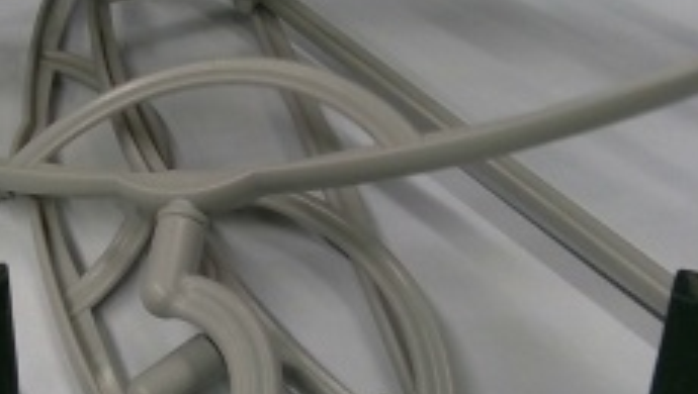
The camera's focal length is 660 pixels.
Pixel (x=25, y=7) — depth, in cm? 29 centimeters or so.
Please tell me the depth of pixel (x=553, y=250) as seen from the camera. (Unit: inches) That's 8 inches.
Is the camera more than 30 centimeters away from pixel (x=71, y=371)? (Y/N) N
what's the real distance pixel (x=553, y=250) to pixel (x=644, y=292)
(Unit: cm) Best guess: 3 centimeters.
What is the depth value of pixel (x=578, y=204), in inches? 9 inches, roughly.
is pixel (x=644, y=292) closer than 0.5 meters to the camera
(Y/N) Y
